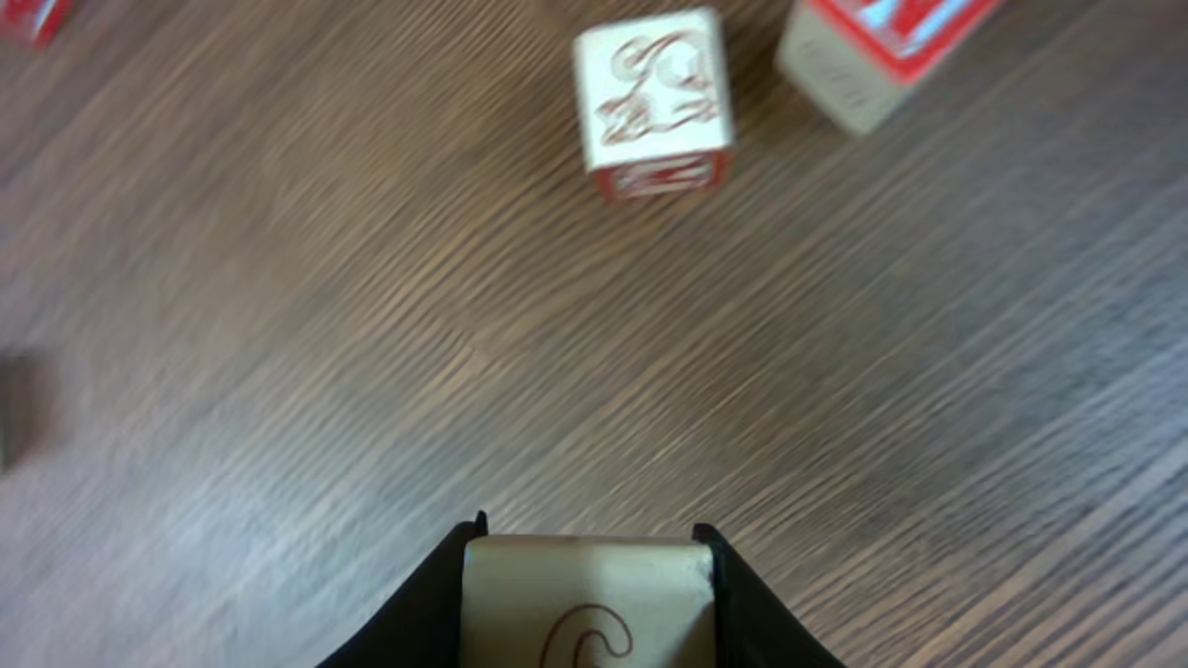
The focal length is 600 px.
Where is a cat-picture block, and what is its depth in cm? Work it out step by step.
Pixel: (650, 62)
Opposite edges: (580, 114), (727, 95)
Size in pixels = sqrt((727 - 580)**2 + (114 - 95)**2) = 148 px
True size ~ 3.1 cm
Depth = focal length * true size / size in pixels = 600 * 3.1 / 148 = 12.6 cm
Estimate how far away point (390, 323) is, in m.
0.167
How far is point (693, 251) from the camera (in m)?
0.156
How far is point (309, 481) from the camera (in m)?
0.170
